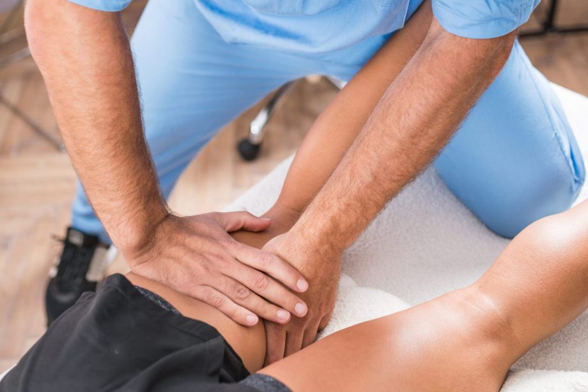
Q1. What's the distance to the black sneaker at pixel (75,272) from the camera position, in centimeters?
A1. Somewhere near 191.9 cm.

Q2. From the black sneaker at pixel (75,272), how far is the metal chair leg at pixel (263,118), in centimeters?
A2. Somewhere around 60.8 cm.

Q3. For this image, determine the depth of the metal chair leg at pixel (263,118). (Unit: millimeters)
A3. Estimated at 2314 mm.

